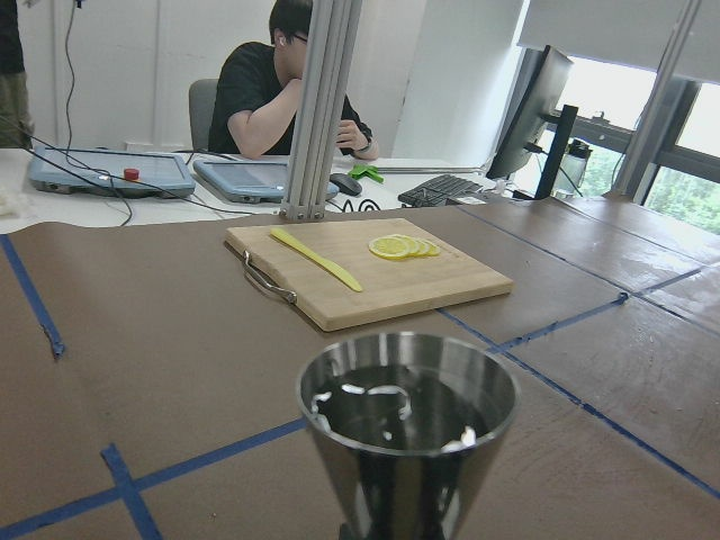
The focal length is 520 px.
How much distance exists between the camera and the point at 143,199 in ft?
3.381

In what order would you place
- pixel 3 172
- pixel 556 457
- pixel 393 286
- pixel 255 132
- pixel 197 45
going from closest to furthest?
1. pixel 556 457
2. pixel 393 286
3. pixel 3 172
4. pixel 255 132
5. pixel 197 45

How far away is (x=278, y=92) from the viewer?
158.0 cm

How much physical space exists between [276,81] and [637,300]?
118.5 cm

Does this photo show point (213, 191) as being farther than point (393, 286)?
Yes

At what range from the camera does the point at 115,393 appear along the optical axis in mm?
398

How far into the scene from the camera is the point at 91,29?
219.0 cm

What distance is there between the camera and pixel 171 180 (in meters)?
1.084

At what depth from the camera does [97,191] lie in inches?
39.15

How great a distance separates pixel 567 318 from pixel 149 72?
234.8 centimetres

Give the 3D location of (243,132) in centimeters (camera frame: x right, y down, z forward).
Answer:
(-32.7, -39.5, 146.6)

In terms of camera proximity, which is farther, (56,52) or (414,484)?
(56,52)

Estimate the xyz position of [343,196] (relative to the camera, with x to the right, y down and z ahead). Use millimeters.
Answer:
(-43, -198, 1350)

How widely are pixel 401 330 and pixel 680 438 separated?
0.292 meters

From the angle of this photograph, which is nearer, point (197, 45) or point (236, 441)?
point (236, 441)

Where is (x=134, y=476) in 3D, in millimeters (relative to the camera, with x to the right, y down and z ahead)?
(-145, 130, 334)

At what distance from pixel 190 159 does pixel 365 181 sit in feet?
1.605

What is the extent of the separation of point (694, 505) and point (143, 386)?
0.453 metres

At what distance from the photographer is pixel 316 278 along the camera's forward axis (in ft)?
1.988

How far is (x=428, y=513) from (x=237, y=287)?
42.8cm

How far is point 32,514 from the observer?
296mm

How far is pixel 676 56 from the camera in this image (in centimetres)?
139.9

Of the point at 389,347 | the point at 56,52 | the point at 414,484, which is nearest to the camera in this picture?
the point at 414,484
